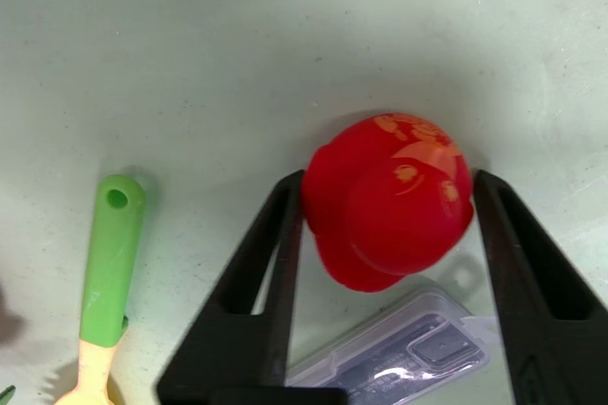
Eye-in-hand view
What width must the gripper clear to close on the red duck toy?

4.7 cm.

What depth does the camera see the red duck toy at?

10.6 cm.

